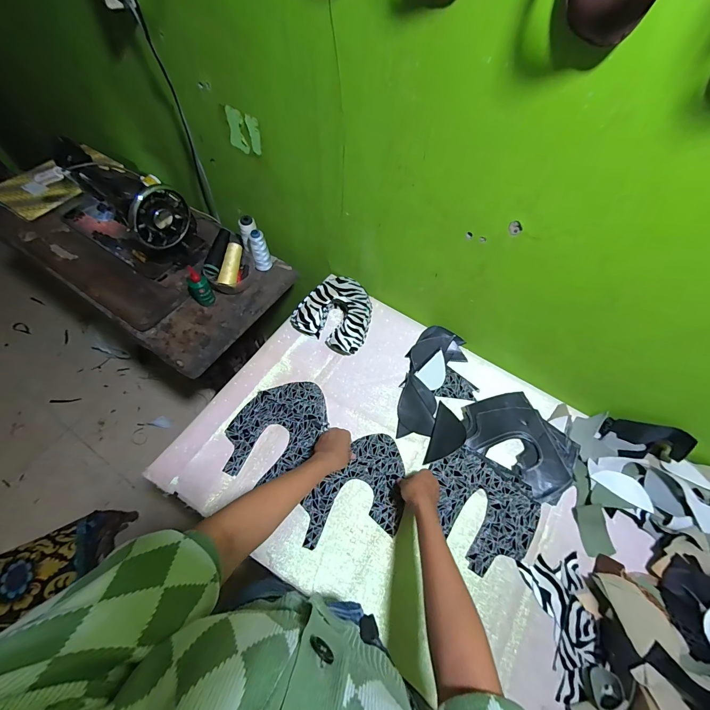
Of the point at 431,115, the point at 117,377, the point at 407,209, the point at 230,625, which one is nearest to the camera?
the point at 230,625

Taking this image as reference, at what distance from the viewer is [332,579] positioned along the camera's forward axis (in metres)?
0.577

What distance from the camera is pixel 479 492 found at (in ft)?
2.143

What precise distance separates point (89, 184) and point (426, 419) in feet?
3.227

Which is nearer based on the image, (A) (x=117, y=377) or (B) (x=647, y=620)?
(B) (x=647, y=620)

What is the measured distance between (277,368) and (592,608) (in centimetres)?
72.5

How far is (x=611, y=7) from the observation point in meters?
0.302

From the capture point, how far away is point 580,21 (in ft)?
1.053

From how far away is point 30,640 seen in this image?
0.191 meters

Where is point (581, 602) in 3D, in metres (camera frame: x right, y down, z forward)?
(0.387, 0.423, 0.571)

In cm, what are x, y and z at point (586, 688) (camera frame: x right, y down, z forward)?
(35.6, 51.3, 51.4)

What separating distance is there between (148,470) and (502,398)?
2.389ft

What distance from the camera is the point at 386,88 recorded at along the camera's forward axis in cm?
48.1

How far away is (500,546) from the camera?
604mm

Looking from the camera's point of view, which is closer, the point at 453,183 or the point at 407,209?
the point at 453,183

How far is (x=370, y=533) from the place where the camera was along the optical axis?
2.014 ft

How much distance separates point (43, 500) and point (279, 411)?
1342 millimetres

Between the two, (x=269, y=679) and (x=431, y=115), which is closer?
(x=269, y=679)

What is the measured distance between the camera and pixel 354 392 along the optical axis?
753mm

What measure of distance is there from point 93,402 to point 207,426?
46.59 inches

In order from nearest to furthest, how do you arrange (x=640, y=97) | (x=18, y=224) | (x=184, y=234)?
(x=640, y=97) → (x=184, y=234) → (x=18, y=224)

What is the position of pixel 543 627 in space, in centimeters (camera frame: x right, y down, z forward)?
(31.5, 45.7, 55.9)

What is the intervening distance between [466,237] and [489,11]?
0.935 feet
